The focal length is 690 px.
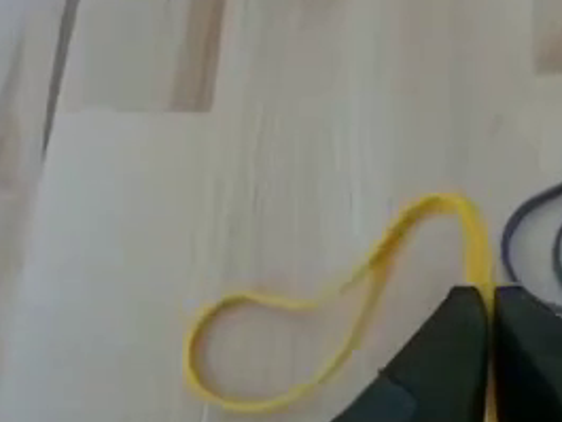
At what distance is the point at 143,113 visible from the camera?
19.7cm

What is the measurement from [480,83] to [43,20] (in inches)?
4.97

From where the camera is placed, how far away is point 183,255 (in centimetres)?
18.4

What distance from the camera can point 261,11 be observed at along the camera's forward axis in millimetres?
198

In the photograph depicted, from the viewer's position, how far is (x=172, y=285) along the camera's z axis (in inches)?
7.17

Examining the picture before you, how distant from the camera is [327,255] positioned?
6.88 inches

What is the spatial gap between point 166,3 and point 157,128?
0.039 m

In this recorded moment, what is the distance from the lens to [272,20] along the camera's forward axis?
0.646 feet

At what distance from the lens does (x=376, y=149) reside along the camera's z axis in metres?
0.179

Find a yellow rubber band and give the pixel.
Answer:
(317, 312)

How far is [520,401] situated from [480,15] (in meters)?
0.132

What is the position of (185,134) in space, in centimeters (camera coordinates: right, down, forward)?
(-2.4, -2.1, 19.3)

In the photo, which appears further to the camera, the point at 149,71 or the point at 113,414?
the point at 149,71

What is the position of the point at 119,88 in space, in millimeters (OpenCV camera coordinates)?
(-43, -34, 201)

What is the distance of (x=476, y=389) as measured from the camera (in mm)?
69

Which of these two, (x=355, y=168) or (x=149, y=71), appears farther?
(x=149, y=71)

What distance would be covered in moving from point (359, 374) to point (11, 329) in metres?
0.088
